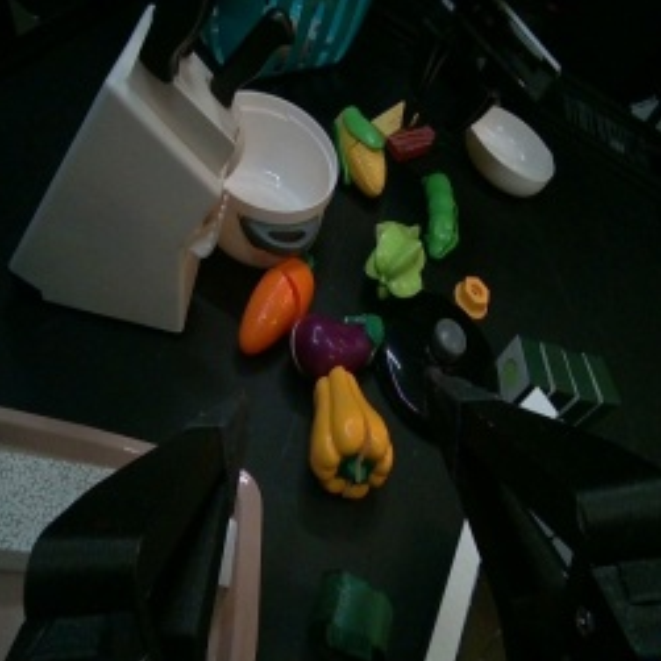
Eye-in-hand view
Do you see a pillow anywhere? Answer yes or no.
No.
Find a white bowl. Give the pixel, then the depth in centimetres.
[277, 175], 38.4 cm
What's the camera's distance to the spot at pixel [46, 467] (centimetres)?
The depth is 20.6 cm.
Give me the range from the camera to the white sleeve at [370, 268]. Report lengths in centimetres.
I don't see any white sleeve in this image.
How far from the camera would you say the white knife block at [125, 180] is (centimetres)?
It's about 21.4 cm away.
